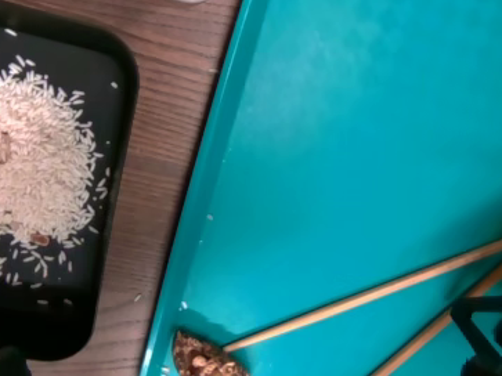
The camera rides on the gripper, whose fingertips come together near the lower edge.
Q1. Does the TCP fall short of the black tray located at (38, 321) after 9cm along its heading?
[1] Yes
[2] No
A1. 1

